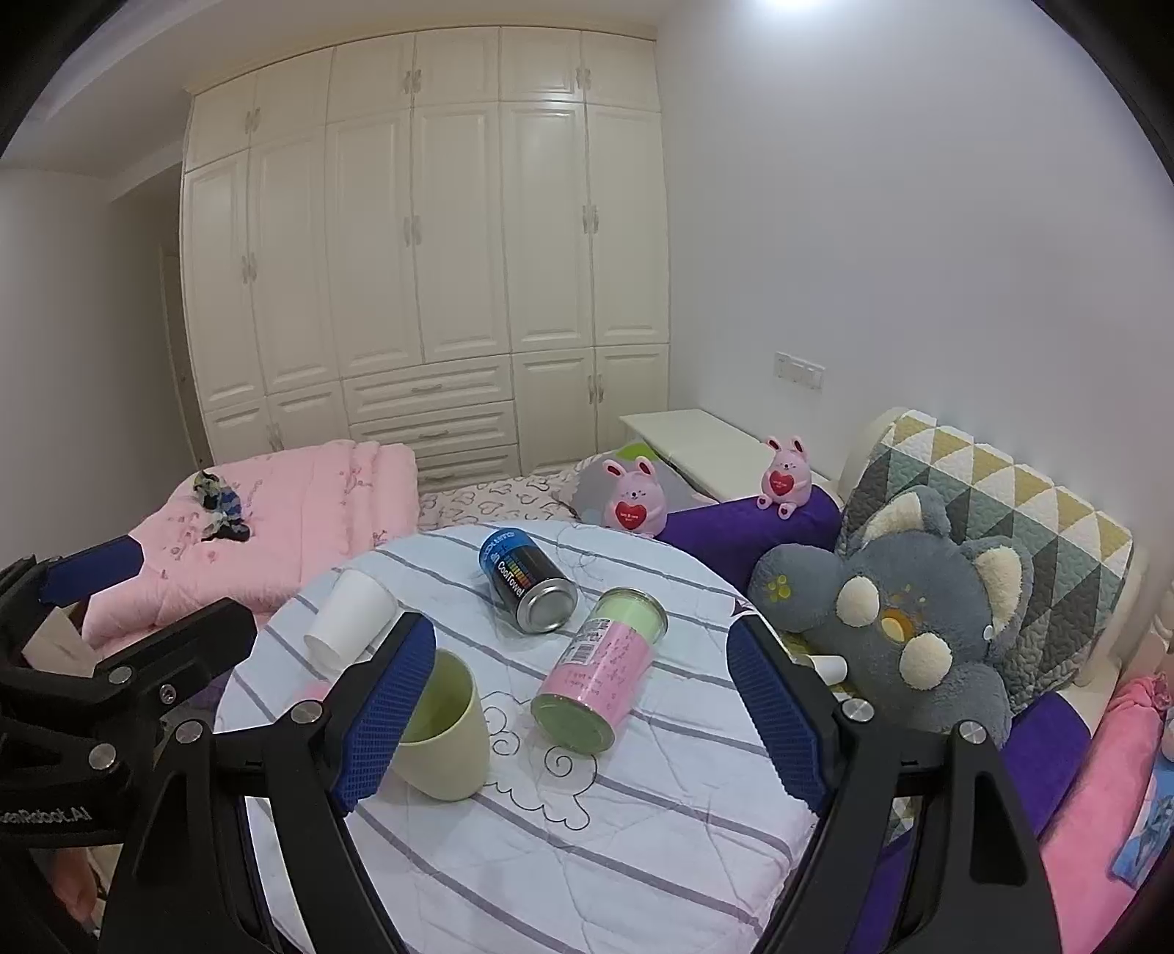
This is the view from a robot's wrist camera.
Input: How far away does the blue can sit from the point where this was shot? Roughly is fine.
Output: around 40 centimeters
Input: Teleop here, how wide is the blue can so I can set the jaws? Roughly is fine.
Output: around 6 centimeters
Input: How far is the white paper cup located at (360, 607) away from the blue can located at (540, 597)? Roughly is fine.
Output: around 17 centimeters
